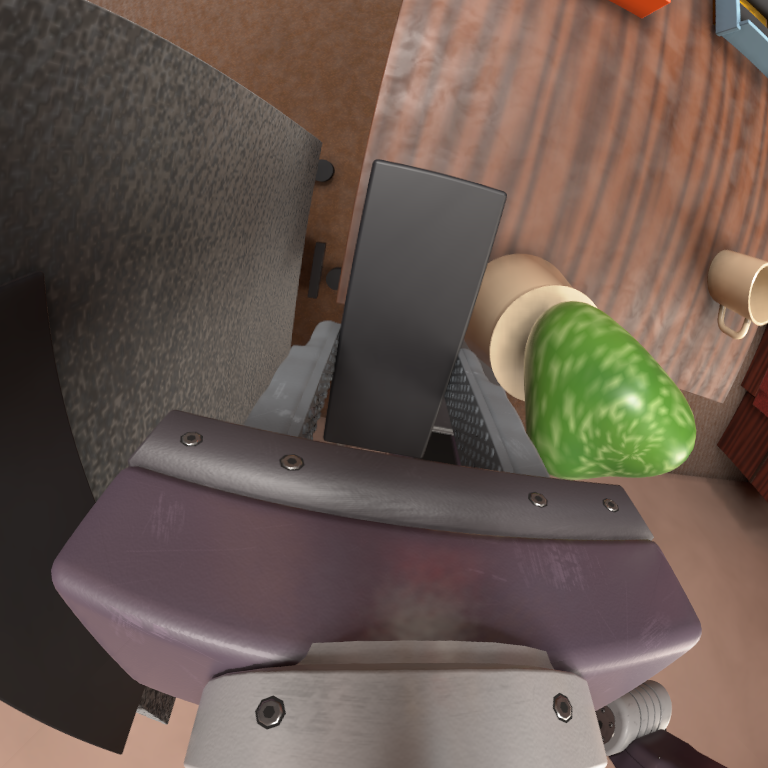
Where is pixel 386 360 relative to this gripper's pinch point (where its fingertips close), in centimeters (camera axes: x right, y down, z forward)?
(-0.4, 0.3, -1.4)

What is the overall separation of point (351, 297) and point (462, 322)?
0.049 meters

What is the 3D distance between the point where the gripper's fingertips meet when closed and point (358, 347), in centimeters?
2.4

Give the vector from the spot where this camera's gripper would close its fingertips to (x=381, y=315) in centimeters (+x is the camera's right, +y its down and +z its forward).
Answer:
(-0.6, -1.6, -2.5)

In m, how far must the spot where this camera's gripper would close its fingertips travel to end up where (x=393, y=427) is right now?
0.036

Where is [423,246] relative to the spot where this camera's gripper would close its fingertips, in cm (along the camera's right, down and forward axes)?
(1.1, -4.2, -4.1)

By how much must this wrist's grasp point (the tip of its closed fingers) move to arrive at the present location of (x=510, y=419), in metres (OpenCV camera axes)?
(0.039, 0.025, -0.061)

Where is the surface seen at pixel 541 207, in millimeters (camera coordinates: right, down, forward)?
(185, -208, 384)

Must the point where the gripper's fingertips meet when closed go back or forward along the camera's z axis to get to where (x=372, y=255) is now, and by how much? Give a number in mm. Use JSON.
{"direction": "back", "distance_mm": 38}

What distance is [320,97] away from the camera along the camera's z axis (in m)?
0.930

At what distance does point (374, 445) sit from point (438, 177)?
5.25 inches

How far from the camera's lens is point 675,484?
150.4 centimetres

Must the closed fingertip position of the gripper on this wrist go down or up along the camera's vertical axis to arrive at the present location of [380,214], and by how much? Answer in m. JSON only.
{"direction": "up", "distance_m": 0.053}

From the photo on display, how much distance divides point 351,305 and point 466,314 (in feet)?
0.163

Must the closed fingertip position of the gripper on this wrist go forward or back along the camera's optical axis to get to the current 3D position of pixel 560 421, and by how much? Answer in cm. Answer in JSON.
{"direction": "forward", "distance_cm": 3.9}

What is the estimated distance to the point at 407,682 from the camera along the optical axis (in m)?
0.029

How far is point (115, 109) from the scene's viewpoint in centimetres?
10.4

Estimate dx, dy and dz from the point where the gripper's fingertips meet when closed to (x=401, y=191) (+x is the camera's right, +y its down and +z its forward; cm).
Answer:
(0.2, -6.1, -5.2)

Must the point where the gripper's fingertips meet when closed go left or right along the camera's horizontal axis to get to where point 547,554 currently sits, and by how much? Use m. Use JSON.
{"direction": "right", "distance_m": 0.024}

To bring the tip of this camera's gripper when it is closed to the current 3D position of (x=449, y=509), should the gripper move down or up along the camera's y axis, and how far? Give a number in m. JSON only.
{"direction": "down", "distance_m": 0.036}
